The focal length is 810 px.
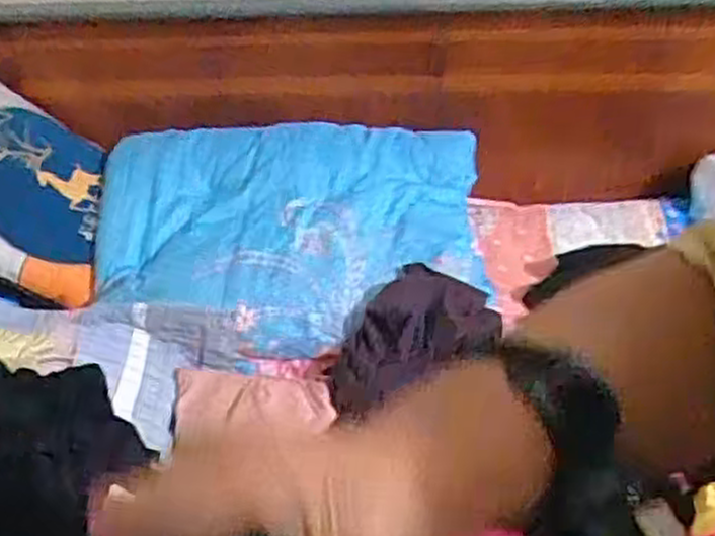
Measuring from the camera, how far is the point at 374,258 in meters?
1.248

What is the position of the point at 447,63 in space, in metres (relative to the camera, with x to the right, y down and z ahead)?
(0.152, -0.347, 1.376)

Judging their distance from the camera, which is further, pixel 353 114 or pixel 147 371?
pixel 353 114

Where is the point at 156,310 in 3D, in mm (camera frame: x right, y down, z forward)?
(-297, 64, 1191)

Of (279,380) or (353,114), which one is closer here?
(279,380)

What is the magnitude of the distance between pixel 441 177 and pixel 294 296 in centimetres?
35.9

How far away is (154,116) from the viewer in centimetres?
153.7

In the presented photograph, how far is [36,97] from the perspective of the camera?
1.464 metres

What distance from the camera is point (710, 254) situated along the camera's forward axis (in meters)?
0.341

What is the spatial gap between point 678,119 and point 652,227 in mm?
227

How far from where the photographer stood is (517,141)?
1600 mm

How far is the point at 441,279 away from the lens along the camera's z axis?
1.208 metres

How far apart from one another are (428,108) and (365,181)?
0.269m

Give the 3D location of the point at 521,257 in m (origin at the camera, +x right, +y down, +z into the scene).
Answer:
(0.279, -0.019, 1.412)

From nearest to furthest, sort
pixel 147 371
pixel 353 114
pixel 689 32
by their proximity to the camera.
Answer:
pixel 147 371 < pixel 689 32 < pixel 353 114

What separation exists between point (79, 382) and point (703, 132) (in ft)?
3.934

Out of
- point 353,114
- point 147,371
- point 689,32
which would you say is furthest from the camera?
point 353,114

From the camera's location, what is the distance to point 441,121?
5.089 feet

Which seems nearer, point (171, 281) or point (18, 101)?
point (171, 281)

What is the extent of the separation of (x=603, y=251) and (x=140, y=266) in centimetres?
74.4

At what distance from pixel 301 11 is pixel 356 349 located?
1.813ft

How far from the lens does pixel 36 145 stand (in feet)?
4.272

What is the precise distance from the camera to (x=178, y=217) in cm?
127.5
